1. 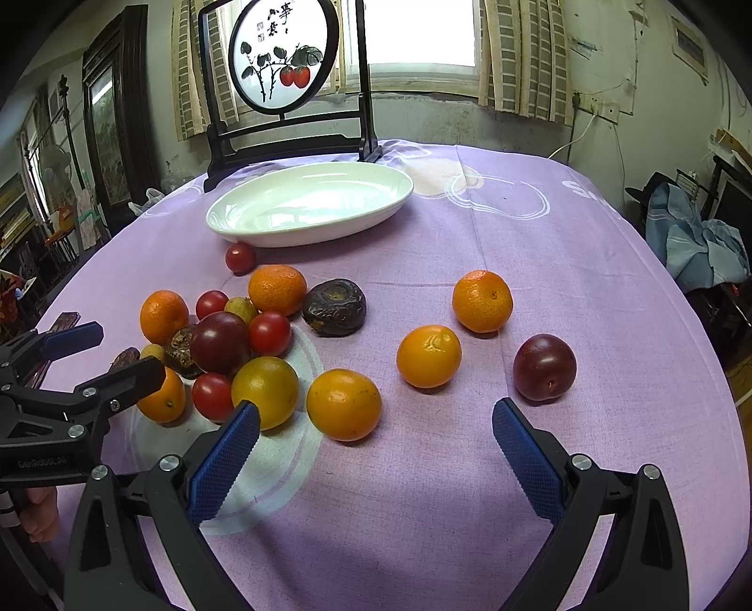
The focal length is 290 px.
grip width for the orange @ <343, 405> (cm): 3.7
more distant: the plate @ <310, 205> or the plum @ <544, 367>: plate
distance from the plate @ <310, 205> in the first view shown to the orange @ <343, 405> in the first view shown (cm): 29.8
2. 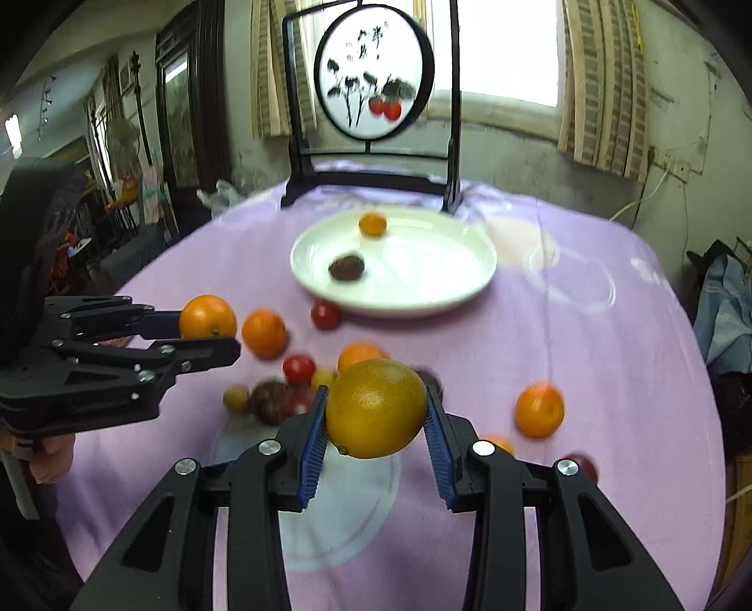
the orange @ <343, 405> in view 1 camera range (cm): 12.7
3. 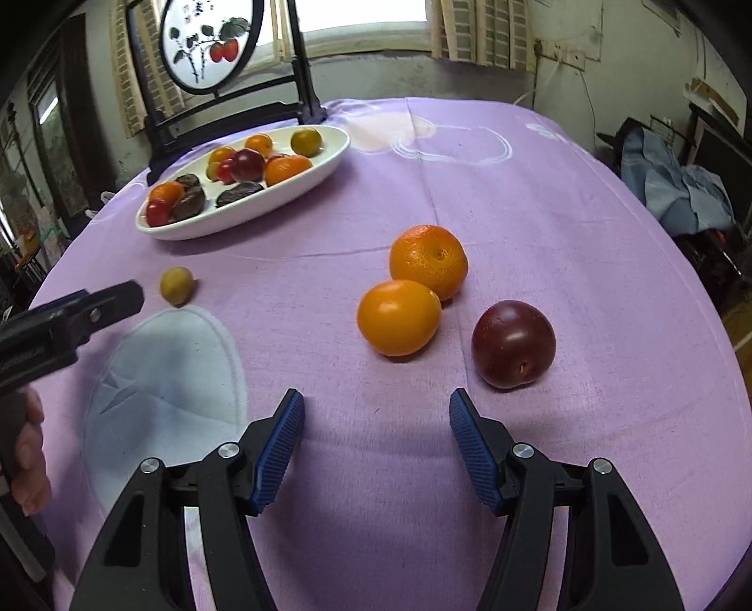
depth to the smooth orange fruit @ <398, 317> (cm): 12.3
